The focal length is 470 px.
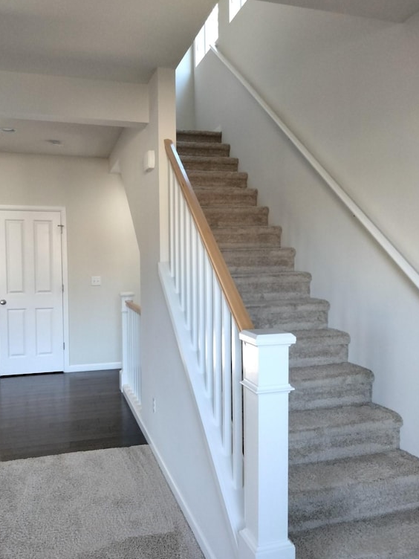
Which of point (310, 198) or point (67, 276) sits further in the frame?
point (67, 276)

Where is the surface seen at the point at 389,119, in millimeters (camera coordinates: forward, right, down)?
(2594, 994, -883)

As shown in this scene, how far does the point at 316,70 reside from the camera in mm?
3346

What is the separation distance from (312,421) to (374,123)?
1719mm

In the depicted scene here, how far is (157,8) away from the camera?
7.44 feet

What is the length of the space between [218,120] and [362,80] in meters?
2.68

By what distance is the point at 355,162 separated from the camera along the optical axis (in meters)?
2.88

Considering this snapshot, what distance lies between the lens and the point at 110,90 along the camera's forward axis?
3.27 metres

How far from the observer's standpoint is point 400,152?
99.1 inches

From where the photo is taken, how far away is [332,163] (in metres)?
3.11

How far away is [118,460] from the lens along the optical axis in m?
3.14

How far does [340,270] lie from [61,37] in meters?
2.13

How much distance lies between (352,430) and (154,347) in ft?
4.75

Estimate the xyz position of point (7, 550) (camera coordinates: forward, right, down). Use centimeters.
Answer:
(217, -94, 127)

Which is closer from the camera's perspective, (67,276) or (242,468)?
(242,468)

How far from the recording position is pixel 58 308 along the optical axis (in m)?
5.65

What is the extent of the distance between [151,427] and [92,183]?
132 inches

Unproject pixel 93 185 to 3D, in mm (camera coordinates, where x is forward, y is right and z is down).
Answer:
(5685, -1413, -1141)

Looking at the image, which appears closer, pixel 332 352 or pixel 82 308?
pixel 332 352

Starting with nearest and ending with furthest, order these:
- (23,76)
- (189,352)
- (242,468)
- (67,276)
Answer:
(242,468)
(189,352)
(23,76)
(67,276)

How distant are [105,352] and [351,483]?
13.6 feet

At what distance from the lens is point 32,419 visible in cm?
400

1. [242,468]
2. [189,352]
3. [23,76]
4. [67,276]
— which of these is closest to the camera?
[242,468]
